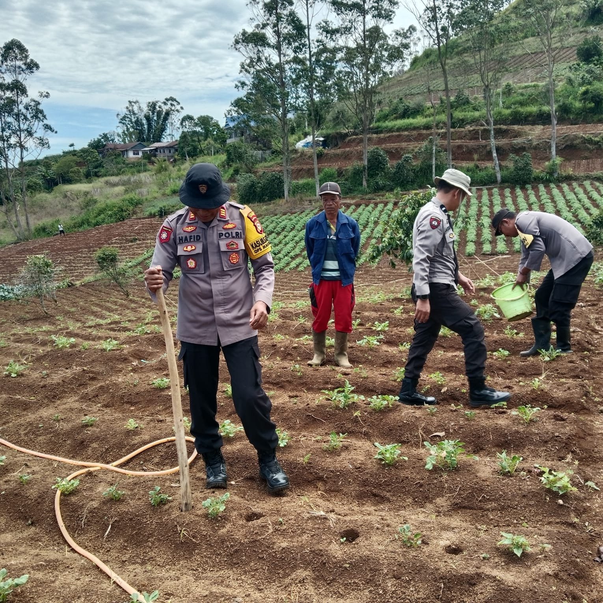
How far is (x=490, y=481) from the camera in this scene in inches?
117

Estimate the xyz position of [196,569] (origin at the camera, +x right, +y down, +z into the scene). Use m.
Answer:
(-0.51, 1.31, 2.56)

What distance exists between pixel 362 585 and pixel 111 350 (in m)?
5.06

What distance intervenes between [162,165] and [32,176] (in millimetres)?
14178

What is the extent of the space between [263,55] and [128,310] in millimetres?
24320

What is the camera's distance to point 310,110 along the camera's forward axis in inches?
1293

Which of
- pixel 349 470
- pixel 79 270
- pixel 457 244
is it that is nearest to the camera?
pixel 349 470

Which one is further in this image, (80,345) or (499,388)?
(80,345)

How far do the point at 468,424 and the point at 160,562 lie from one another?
86.1 inches

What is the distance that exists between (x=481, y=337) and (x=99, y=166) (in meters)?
64.5

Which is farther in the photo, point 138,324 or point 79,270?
point 79,270

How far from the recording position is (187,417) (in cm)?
442

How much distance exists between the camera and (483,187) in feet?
91.5

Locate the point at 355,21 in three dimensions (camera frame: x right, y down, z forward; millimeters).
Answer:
(3373, -17531, 32844)

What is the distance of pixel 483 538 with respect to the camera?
2.56 meters

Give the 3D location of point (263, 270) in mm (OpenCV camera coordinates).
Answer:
(-237, -191, 3229)

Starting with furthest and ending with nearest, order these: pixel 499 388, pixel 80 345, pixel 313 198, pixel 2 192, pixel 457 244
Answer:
pixel 2 192 → pixel 313 198 → pixel 457 244 → pixel 80 345 → pixel 499 388

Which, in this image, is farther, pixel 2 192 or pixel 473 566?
pixel 2 192

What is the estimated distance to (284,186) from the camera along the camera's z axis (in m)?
33.2

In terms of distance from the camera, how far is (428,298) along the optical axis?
13.2 feet

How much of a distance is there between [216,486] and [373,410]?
1.40 metres

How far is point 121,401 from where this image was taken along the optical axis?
16.1 feet

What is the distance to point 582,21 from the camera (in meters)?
48.8
